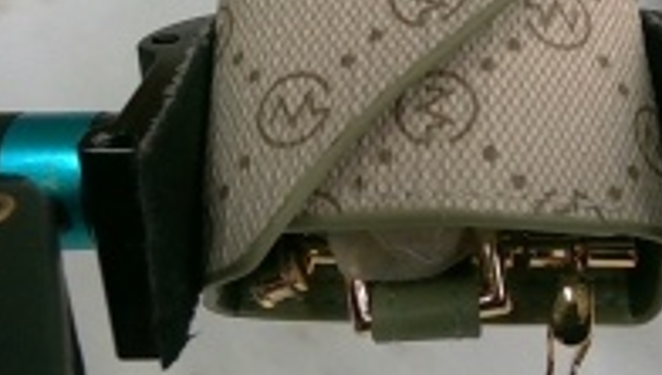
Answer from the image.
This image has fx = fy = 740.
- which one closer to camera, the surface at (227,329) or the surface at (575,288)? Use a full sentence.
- Measured from the camera, the closer of the surface at (227,329) and the surface at (575,288) is the surface at (575,288).
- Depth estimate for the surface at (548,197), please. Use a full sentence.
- The distance between the lens and the surface at (548,197) is 3.0 in.
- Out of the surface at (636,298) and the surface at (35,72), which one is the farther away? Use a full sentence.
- From the camera's viewpoint, the farther of the surface at (636,298) and the surface at (35,72) is the surface at (35,72).
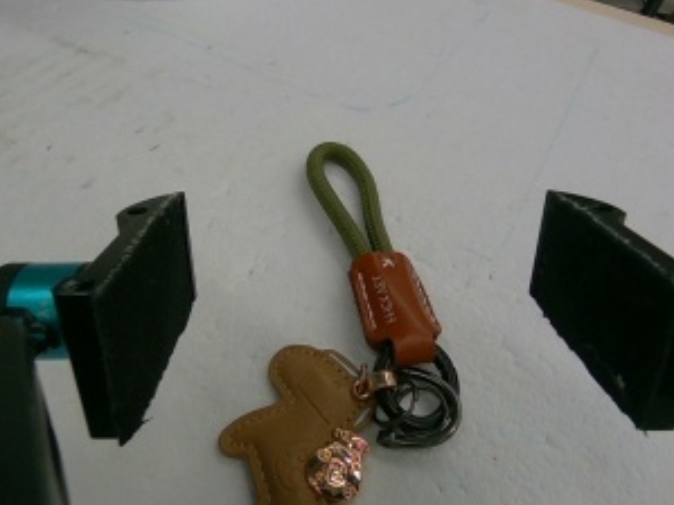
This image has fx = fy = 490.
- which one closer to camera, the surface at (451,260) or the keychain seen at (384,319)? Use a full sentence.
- Measured from the camera, the closer of the surface at (451,260) and the keychain seen at (384,319) is the keychain seen at (384,319).
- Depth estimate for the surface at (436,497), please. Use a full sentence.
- The distance between the lens and the surface at (436,497) is 5.1 in.
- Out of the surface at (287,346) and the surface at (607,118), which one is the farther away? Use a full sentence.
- From the camera's viewpoint, the farther of the surface at (287,346) and the surface at (607,118) is the surface at (607,118).
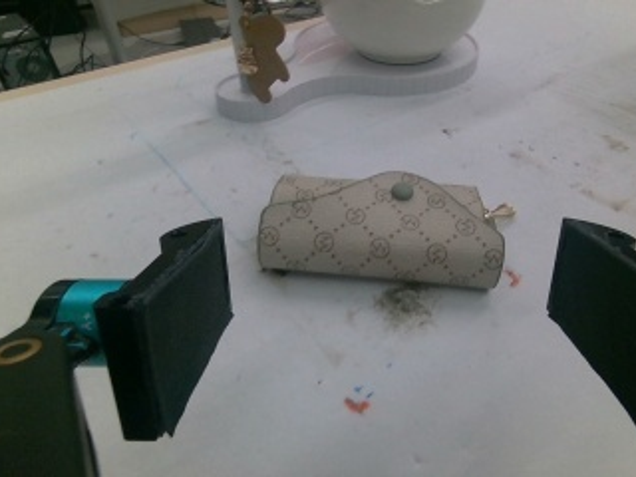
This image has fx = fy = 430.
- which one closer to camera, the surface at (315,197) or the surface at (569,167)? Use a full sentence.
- Measured from the camera, the closer of the surface at (315,197) and the surface at (569,167) is the surface at (315,197).
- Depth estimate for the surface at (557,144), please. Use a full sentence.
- The distance between the lens and the surface at (557,144) is 11.3 in.
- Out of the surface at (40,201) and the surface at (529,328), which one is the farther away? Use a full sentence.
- From the camera's viewpoint, the farther of the surface at (40,201) and the surface at (529,328) is the surface at (40,201).
